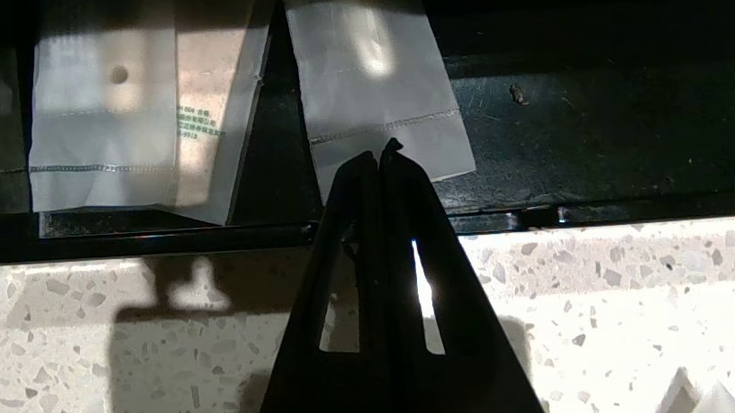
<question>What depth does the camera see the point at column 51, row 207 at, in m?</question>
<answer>Looks like 0.148 m.</answer>
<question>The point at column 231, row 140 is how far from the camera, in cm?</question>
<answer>Maybe 15.4 cm.</answer>
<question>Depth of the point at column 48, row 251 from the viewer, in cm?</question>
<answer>13.1 cm.</answer>
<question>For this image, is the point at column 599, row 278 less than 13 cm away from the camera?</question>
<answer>no</answer>
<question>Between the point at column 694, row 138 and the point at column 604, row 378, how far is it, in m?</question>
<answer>About 0.069 m, straight-line.</answer>
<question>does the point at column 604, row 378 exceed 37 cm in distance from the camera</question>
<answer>no</answer>
